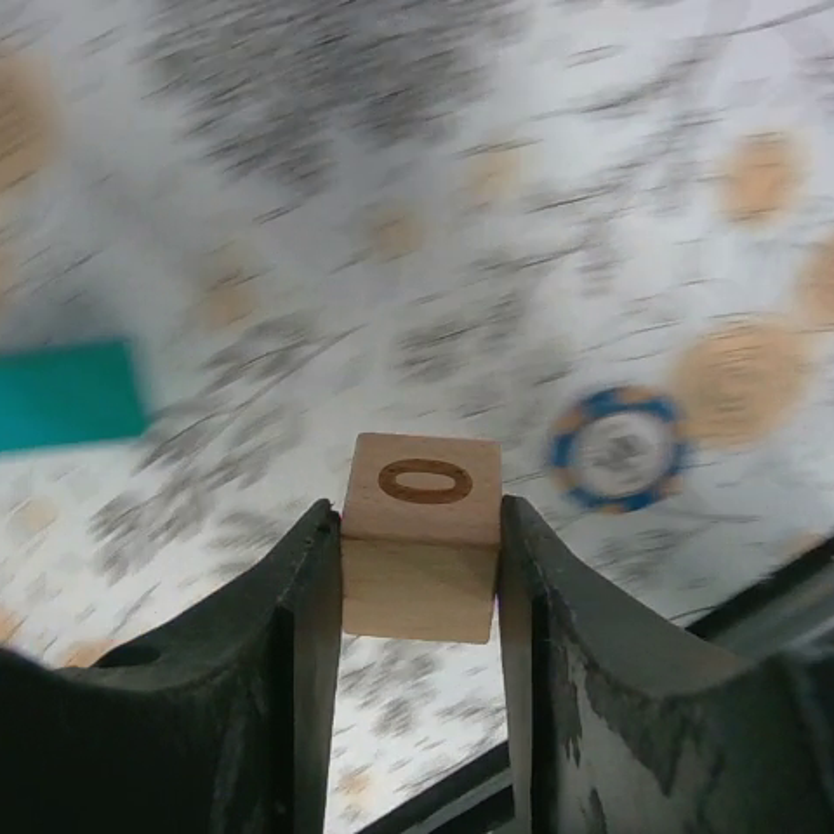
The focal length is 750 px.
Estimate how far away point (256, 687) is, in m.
0.07
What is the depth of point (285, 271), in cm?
19.3
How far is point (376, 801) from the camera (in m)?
0.28
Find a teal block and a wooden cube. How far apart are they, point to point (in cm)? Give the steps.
Teal block: at (42, 398), depth ~ 19.3 cm
Wooden cube: at (421, 511), depth ~ 14.2 cm
Difference across the image ~ 10.1 cm
Depth difference = 19.3 - 14.2 = 5.1 cm
Total distance = sqrt(difference across the image**2 + depth difference**2) = sqrt(10.1**2 + 5.1**2) = 11.3 cm
